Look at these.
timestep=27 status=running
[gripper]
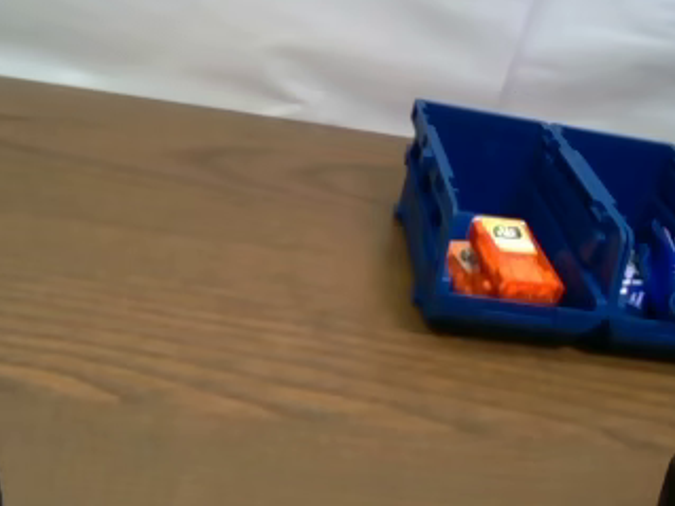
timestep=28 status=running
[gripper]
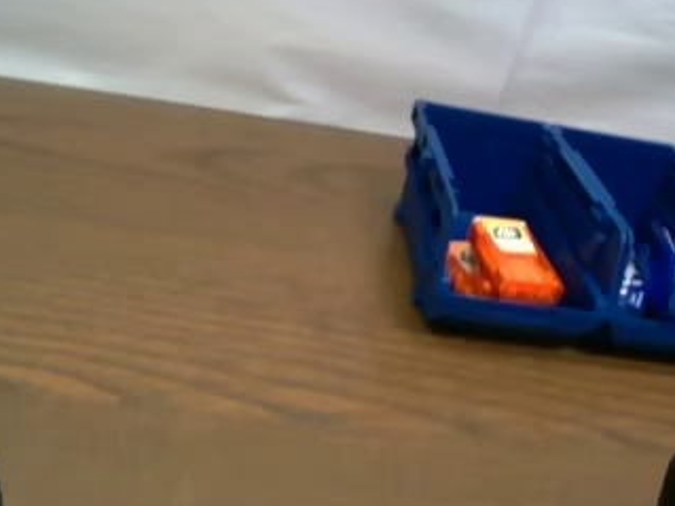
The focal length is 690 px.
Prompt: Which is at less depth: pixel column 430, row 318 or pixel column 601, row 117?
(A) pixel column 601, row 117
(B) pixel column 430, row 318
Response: B

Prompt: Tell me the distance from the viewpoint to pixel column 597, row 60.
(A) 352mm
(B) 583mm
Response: B

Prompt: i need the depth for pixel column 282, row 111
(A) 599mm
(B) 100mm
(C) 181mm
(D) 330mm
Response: A

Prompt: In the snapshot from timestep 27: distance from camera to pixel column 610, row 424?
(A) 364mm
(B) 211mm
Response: A

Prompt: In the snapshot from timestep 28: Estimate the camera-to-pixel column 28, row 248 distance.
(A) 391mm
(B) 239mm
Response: A

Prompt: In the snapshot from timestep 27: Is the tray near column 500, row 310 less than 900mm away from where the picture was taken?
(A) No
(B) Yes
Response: B

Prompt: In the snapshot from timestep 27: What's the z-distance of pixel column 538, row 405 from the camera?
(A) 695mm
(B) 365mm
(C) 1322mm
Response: B

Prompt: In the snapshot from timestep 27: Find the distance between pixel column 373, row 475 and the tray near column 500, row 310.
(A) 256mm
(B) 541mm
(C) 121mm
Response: C

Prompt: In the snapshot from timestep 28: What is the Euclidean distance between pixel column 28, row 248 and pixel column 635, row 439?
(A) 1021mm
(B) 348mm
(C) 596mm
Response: B

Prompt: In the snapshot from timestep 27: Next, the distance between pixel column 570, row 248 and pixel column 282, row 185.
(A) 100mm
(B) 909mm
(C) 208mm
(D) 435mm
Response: C

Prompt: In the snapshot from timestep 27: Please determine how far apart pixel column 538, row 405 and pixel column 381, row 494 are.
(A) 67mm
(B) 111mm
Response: B

